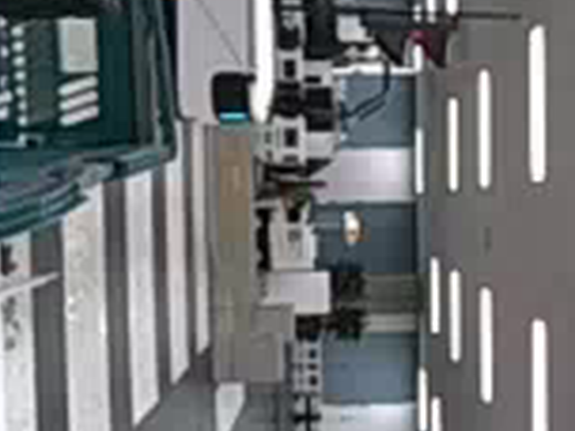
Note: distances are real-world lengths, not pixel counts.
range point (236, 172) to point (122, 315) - 3.65 meters
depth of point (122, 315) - 3.99 meters
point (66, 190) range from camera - 0.36 meters
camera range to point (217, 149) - 6.87 meters
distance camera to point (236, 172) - 7.51 meters
